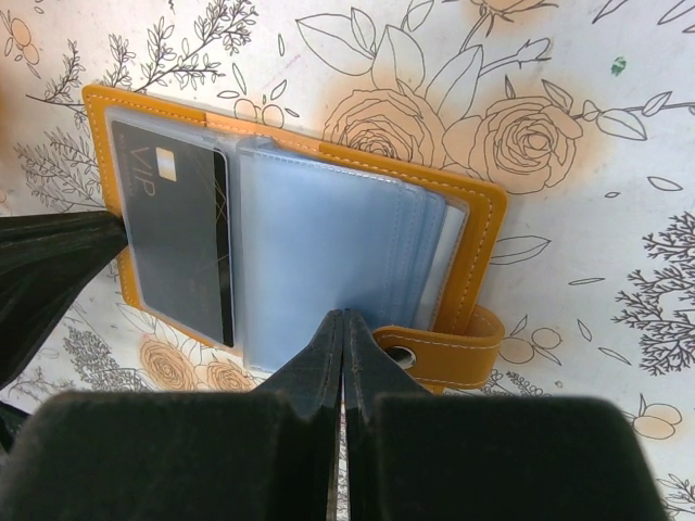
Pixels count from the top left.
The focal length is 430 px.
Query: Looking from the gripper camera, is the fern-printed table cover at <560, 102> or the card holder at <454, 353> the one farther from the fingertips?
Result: The fern-printed table cover
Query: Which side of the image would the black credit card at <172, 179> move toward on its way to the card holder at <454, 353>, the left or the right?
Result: Right
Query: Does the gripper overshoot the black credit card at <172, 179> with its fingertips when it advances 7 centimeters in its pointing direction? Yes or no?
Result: Yes
